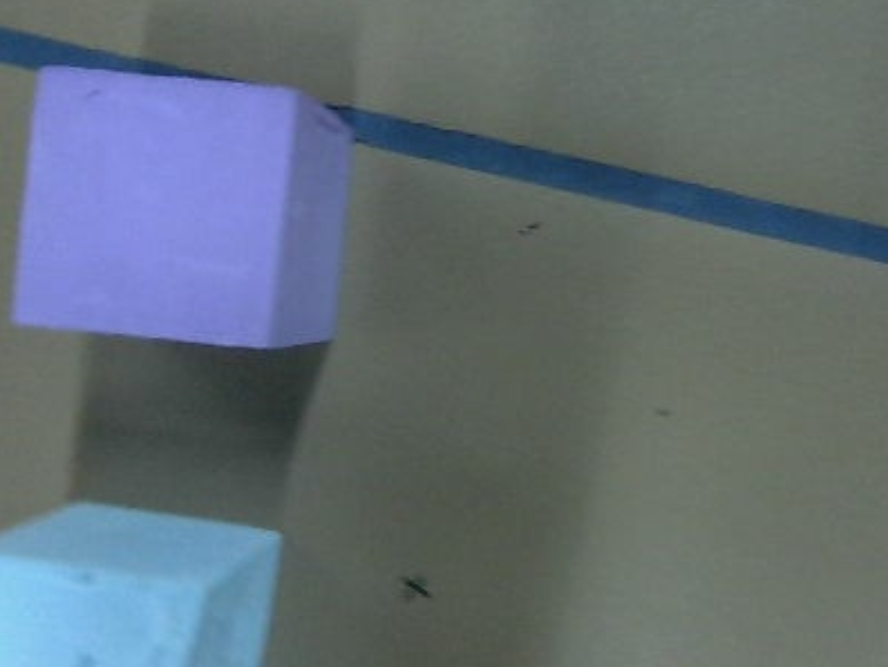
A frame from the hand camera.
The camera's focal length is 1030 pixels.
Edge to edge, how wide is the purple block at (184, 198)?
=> ~7.5 cm
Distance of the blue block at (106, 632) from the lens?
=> ~23.2 cm
